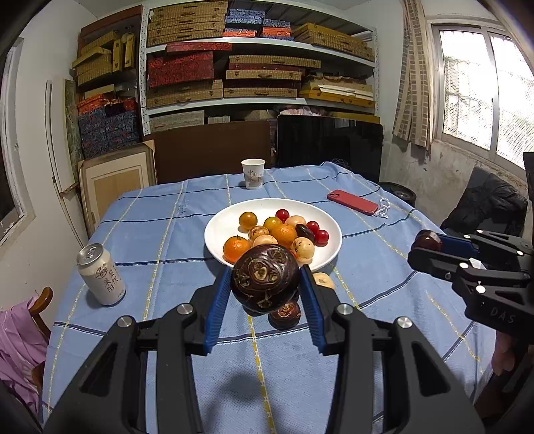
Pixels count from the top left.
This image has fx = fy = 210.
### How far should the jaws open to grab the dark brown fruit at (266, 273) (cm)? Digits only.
4.0

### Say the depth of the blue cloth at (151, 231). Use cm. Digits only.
43.1

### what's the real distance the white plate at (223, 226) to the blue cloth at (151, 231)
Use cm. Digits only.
18.3

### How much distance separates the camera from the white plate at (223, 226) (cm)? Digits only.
41.6

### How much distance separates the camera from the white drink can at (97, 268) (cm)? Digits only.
21.7

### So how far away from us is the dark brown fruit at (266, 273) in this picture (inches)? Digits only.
4.3

